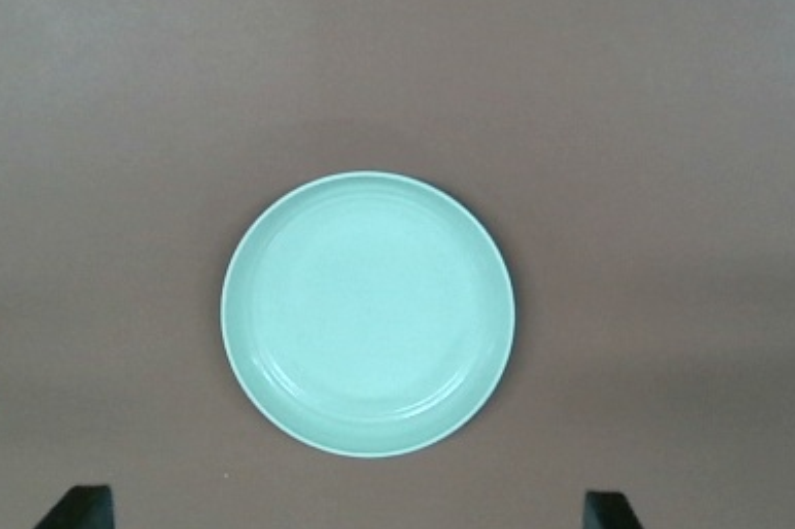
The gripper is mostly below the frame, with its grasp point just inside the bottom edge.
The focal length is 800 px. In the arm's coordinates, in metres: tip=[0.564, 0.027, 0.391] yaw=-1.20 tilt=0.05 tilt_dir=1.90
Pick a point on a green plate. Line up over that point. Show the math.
Green plate: pixel (369, 293)
Where the gripper would land: (413, 241)
Gap right in the image ~ -0.032 m
Gap up in the image ~ -0.037 m
Image right, in the arm's axes = (cos(yaw), sin(yaw)) = (cos(-1.20), sin(-1.20)) = (0.362, -0.932)
Image up, in the arm's axes = (-sin(yaw), cos(yaw)) = (0.932, 0.362)
Move = gap right * image right + gap up * image up = -0.032 * (0.362, -0.932) + (-0.037) * (0.932, 0.362) = (-0.046, 0.016) m
Goal = tip + move = (0.564, 0.027) + (-0.046, 0.016) = (0.518, 0.043) m
Length of the move = sqrt((-0.046)**2 + 0.016**2) = 0.049 m
Already lined up (within 0.02 m)? 0.049 >= 0.02, so no
